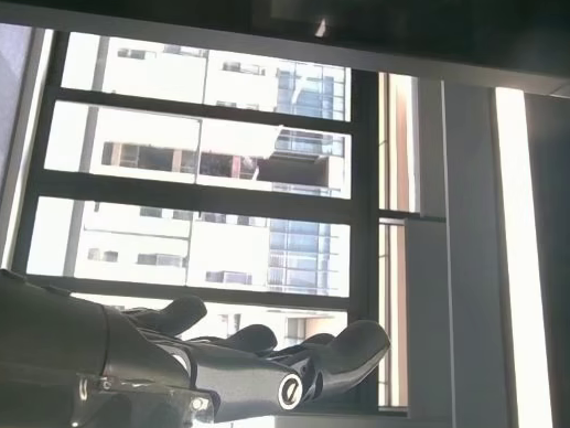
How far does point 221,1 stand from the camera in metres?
0.445

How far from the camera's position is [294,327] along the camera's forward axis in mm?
2565

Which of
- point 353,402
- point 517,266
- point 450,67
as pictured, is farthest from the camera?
point 353,402

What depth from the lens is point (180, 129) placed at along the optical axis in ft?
9.061

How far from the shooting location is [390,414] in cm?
236.2

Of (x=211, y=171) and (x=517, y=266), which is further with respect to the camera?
(x=211, y=171)

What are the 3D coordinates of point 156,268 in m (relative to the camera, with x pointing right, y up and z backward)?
(-0.706, -0.298, -2.560)

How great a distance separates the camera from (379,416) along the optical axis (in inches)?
92.27

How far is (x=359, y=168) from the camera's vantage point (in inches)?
109.31

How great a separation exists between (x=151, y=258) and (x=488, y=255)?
1792mm

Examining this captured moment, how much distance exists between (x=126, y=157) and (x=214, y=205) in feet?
1.923

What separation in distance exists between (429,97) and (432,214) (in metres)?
0.709

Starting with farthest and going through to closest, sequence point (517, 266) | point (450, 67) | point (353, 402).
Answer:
1. point (353, 402)
2. point (517, 266)
3. point (450, 67)

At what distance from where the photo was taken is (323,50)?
45.7cm

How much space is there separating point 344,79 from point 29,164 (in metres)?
1.904

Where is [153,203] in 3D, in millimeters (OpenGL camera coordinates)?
(-739, 59, -2634)

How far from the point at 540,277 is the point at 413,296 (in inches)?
36.97

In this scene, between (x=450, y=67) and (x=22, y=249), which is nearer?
(x=450, y=67)

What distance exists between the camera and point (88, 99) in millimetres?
2711

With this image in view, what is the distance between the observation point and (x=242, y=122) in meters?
2.817

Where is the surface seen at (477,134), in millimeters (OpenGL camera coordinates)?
(1070, 445, -2696)

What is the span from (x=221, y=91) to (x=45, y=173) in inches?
43.77
